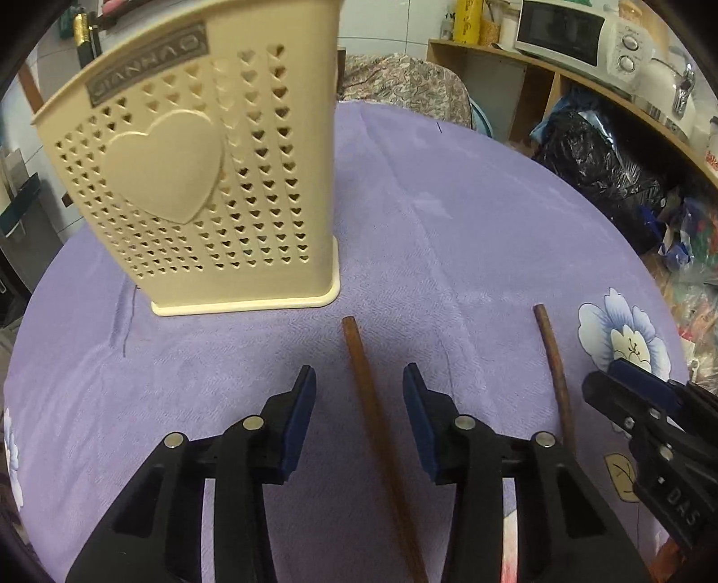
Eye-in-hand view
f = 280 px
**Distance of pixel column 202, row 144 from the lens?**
roughly 71mm

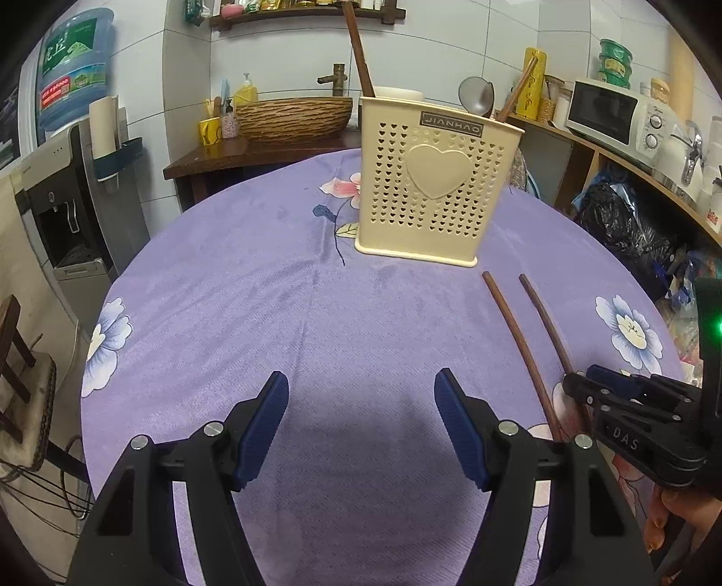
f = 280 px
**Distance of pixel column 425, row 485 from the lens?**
roughly 126mm

